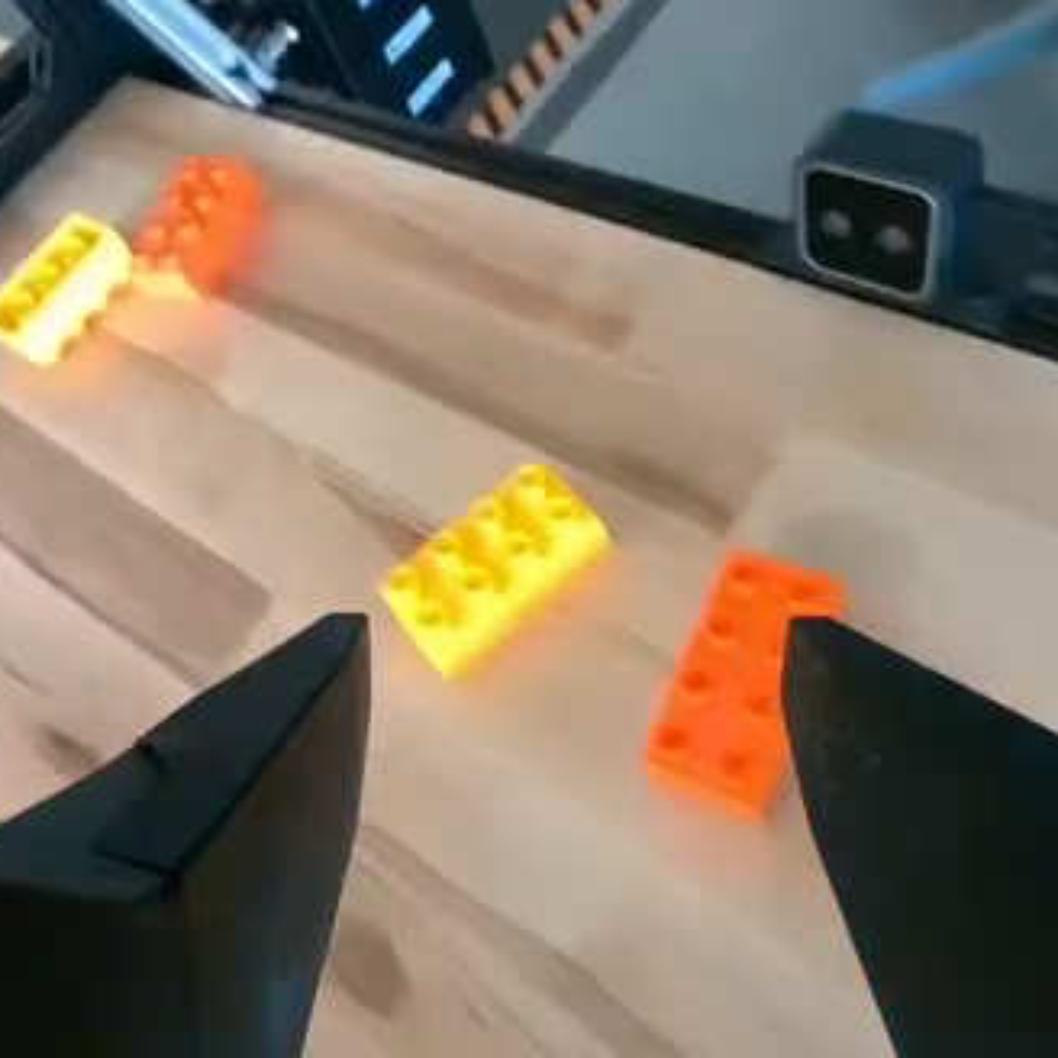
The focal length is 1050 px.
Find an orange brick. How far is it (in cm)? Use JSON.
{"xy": [733, 682], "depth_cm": 26.4}
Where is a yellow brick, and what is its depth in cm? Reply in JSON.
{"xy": [495, 569], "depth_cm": 30.5}
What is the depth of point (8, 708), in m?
0.361
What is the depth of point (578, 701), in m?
0.295
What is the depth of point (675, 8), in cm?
175.0
